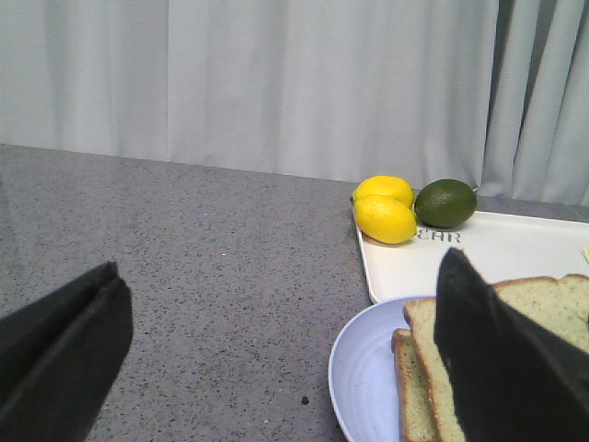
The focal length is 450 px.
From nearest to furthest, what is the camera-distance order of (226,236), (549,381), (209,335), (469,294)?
(549,381) → (469,294) → (209,335) → (226,236)

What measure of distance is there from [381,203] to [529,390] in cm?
48.4

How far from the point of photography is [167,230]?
0.544 metres

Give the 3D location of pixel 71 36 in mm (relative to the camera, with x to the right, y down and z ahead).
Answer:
(-328, -241, 667)

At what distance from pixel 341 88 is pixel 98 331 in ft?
2.140

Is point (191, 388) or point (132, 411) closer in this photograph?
point (132, 411)

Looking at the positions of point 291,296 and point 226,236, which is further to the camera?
point 226,236

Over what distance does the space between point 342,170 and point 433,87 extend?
190 mm

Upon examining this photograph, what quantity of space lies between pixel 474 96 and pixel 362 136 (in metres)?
0.176

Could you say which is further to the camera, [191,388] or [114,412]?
[191,388]

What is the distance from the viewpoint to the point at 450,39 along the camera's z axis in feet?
2.162

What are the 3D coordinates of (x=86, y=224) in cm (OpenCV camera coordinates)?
(-24.7, 2.8, 53.9)

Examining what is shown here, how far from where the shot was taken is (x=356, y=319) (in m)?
0.377

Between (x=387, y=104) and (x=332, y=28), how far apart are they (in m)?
0.142

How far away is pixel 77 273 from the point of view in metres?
0.449

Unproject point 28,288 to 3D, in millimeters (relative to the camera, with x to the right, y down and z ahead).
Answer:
(-246, 81, 420)

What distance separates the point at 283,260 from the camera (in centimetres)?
50.8

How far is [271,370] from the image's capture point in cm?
35.6

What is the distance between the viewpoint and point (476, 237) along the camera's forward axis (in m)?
0.613

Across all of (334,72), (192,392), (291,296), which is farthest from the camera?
(334,72)

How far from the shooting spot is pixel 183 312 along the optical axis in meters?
0.410

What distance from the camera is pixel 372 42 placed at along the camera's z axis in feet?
2.181

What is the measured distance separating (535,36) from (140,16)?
0.568m
